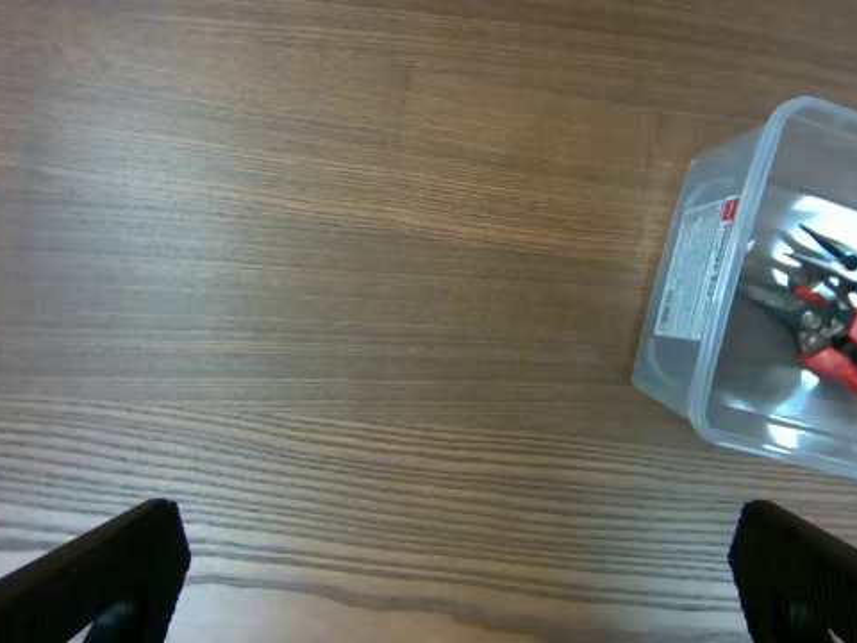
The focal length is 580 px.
- Should the end effector go left or right so it's aligned with the container located at (832, 170)? Answer in a sentence.
- The side of the gripper that the container located at (832, 170) is on is the right.
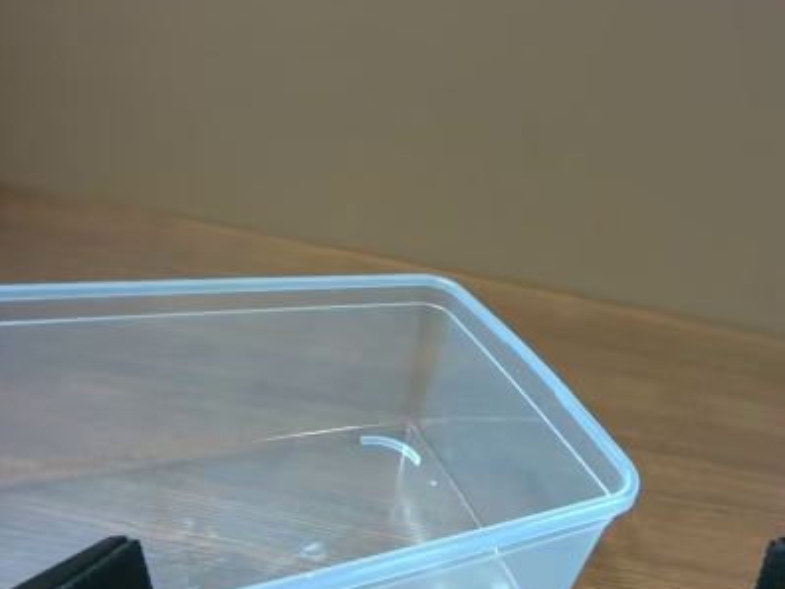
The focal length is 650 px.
- Should the end effector go left or right so it's aligned with the container located at (359, 474)? Answer in a sentence.
- The side of the gripper that the container located at (359, 474) is on is the left.
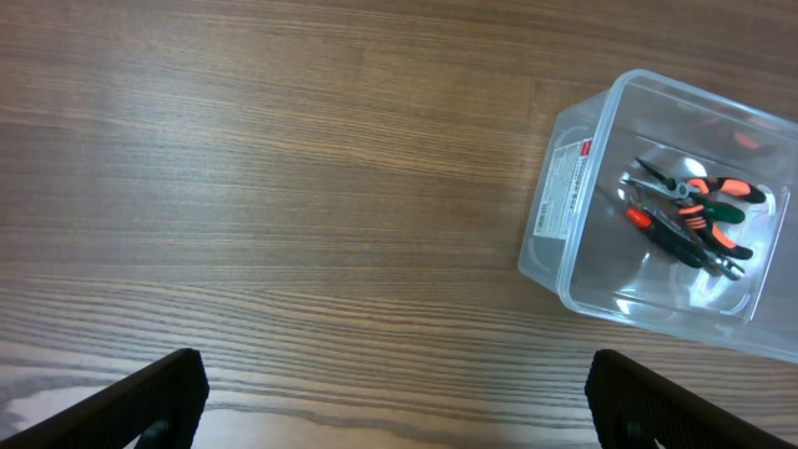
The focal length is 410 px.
- Should the end effector go left or right so it's aligned with the container located at (657, 120)? Answer in a sentence.
- The side of the gripper that the container located at (657, 120) is on is the right.
